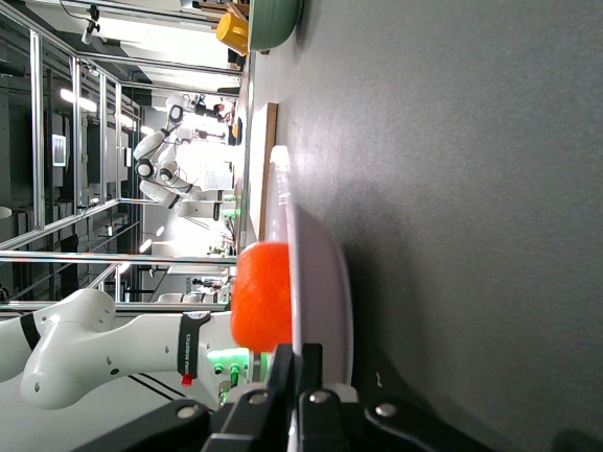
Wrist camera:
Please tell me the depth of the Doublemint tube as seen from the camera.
No Doublemint tube in this image
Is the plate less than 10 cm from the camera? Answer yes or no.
No
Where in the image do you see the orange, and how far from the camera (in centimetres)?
(263,296), 20.6 cm
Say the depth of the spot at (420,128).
16.0 cm
